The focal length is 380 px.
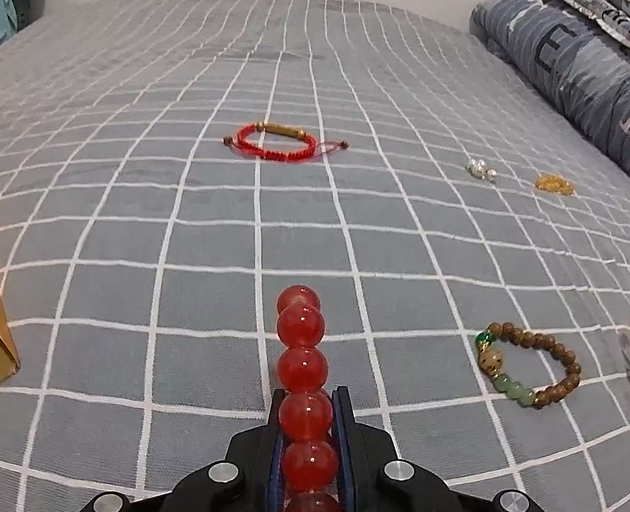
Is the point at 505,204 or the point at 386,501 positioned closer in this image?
the point at 386,501

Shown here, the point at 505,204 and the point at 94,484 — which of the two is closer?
the point at 94,484

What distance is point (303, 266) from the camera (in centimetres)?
19.1

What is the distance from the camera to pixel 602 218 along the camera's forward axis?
12.83 inches

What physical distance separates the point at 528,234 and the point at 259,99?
0.290m

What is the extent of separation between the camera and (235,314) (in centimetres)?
16.5

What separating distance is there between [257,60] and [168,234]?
44.8cm

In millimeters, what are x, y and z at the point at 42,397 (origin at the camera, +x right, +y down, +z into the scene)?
(-112, 53, 115)

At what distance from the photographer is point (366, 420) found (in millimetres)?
138

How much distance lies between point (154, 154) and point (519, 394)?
278mm

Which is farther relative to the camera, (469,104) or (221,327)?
(469,104)

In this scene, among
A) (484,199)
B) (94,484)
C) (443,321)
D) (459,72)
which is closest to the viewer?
(94,484)

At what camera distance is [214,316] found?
162 millimetres

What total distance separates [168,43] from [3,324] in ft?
2.165

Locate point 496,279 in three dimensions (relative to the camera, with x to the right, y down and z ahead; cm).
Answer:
(11.1, 1.1, 21.0)

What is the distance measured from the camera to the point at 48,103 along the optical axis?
351mm

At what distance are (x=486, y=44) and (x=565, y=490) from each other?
126.7cm

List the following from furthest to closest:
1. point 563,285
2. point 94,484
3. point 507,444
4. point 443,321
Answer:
point 563,285, point 443,321, point 507,444, point 94,484

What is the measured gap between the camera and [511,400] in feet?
0.483

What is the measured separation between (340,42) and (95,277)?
0.755m

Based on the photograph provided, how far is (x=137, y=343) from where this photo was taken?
0.473 feet

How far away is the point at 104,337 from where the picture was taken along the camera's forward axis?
14.2 centimetres

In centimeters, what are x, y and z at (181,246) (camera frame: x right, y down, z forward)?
(-7.0, -0.6, 18.9)
